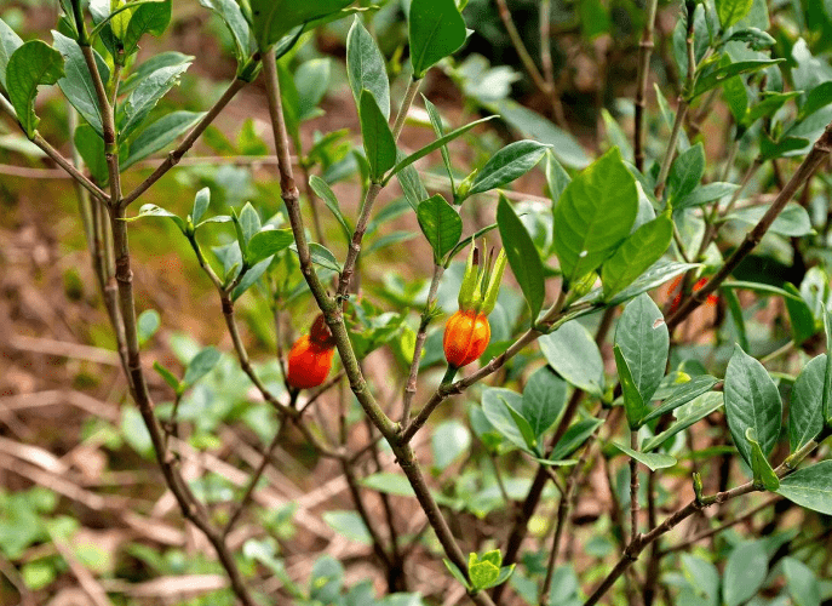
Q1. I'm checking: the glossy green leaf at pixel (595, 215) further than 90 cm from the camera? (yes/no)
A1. no

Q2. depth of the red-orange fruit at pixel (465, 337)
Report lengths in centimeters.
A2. 41.4 cm

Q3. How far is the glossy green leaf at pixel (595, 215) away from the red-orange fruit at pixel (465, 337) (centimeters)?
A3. 7.6 cm

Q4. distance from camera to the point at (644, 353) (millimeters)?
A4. 453 mm

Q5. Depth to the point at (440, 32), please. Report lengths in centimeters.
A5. 40.8 cm

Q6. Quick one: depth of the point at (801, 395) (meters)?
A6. 0.443 m

